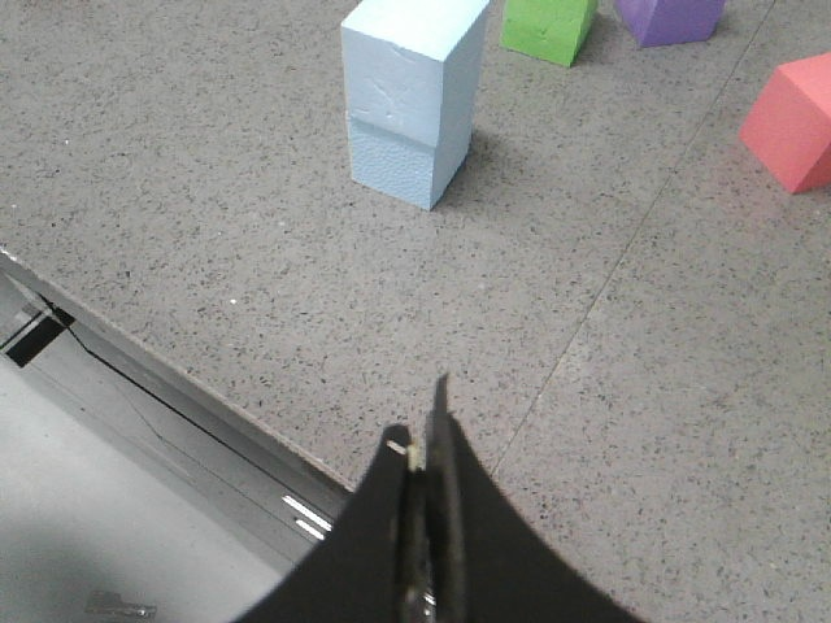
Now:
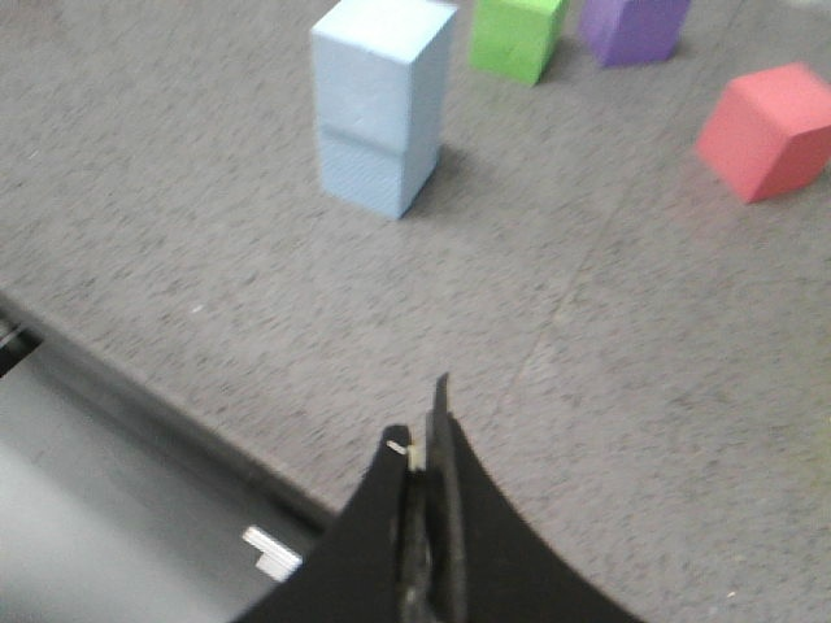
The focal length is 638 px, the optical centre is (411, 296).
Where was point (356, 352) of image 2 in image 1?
[389, 348]
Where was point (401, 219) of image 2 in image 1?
[433, 210]
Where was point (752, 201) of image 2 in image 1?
[796, 192]
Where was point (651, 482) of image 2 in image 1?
[686, 485]
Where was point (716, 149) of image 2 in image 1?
[759, 137]
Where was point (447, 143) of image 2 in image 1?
[479, 129]
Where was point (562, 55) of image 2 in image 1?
[599, 34]
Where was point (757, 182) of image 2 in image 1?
[802, 173]
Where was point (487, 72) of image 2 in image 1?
[522, 52]
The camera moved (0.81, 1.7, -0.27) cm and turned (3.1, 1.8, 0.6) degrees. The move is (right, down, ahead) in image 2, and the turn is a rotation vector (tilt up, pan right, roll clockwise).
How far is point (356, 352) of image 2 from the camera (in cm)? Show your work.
Match in image 1: (389, 348)
Lens distortion: small
With the camera's turn undone = (389, 348) rotated by (-3.1, -1.8, -0.6) degrees = (369, 383)
Shift in y = 383 - 352 = 31 px
Pixels from centre = 383 - 296 = 87 px
Depth = (focal length * move down - pixels from centre * move ahead) / shift = (638 * 1.7 - 87 * (-0.27)) / 31 = (1084.6 - (-23.49)) / 31 = 1108.09 / 31 = 35.7 cm
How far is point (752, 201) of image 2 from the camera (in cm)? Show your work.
Match in image 1: (796, 192)
Lens distortion: small
With the camera's turn undone = (796, 192) rotated by (-3.1, -1.8, -0.6) degrees = (766, 225)
Shift in y = 225 - 201 = 24 px
Pixels from centre = 225 - 296 = -71 px
Depth = (focal length * move down - pixels from centre * move ahead) / shift = (638 * 1.7 - (-71) * (-0.27)) / 24 = (1084.6 - 19.17) / 24 = 1065.43 / 24 = 44.4 cm
